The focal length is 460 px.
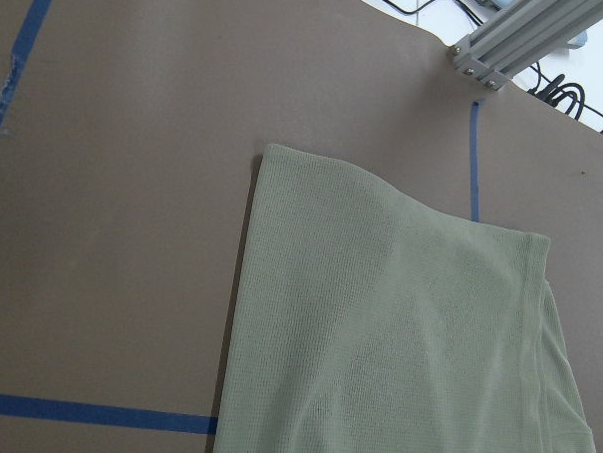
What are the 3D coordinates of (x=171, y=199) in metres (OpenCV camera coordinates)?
(-0.088, -0.019, 0.314)

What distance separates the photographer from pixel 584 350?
1.544ft

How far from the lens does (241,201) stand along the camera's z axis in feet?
1.11

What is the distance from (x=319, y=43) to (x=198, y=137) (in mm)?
159

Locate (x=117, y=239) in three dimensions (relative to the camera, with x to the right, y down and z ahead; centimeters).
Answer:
(-11.5, 0.8, 29.0)

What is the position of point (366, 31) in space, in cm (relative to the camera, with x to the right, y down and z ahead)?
(6.3, -19.0, 45.4)

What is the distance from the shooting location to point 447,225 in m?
0.43

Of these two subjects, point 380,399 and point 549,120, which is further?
point 549,120

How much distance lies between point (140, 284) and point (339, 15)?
0.32 m

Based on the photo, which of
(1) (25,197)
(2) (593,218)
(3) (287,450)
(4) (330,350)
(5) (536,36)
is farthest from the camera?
(2) (593,218)

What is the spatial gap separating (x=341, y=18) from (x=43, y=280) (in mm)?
345

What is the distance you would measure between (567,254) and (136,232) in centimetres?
44.9

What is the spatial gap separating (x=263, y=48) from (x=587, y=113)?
0.64 m

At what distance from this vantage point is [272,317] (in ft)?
1.06

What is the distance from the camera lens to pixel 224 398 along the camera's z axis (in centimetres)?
29.2

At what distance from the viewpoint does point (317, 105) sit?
1.308 ft

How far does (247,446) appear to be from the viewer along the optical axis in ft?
0.95

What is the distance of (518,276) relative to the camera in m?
0.46

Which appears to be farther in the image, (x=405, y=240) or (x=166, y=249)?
(x=405, y=240)

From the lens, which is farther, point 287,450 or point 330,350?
point 330,350

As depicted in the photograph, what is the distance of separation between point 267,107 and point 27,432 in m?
0.27

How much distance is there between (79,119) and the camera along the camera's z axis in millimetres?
301

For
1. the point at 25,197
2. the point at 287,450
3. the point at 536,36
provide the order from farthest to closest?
the point at 536,36 > the point at 287,450 > the point at 25,197
